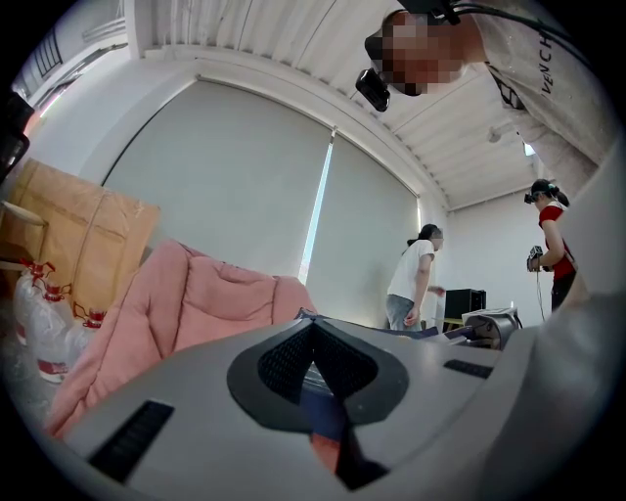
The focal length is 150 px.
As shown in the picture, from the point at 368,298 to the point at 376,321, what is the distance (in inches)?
9.98

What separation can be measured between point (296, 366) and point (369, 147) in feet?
6.78

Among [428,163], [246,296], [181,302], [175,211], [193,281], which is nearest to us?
[181,302]

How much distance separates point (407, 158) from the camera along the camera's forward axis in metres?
1.60

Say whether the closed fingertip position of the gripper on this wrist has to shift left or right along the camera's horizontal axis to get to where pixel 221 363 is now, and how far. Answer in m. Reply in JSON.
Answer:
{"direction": "left", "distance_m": 0.048}

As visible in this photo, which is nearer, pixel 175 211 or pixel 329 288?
pixel 175 211

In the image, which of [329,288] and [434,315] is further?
[434,315]

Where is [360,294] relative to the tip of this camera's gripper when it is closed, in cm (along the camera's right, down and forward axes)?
(40.5, 33.5, 107.2)

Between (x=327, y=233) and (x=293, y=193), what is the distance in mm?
392

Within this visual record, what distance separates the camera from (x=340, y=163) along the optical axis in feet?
4.39

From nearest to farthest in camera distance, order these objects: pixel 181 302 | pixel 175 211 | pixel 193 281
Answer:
pixel 181 302 < pixel 193 281 < pixel 175 211

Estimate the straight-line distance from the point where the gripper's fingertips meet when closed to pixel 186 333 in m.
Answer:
0.45

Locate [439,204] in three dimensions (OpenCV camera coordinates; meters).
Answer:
(2.306, -0.778, 2.112)

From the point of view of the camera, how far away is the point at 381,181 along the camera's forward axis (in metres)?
1.62

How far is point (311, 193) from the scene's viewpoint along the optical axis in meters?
1.12

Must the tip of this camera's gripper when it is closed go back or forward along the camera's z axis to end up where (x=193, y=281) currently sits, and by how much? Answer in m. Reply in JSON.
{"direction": "forward", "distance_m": 0.291}

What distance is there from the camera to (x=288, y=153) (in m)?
1.09

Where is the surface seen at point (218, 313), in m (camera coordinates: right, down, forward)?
(-0.307, 0.217, 0.418)

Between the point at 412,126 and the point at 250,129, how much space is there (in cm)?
185.4

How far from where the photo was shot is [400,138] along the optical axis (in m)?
1.52

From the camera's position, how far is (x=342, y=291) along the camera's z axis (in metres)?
1.10

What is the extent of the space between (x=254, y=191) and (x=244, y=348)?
1.02 m

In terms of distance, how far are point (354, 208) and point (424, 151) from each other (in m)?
1.58

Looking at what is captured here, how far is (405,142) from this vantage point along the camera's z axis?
5.089 ft

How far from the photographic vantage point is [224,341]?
2.70 inches

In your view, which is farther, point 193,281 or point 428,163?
point 428,163

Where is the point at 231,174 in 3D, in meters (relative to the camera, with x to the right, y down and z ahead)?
(-0.539, -0.495, 0.864)
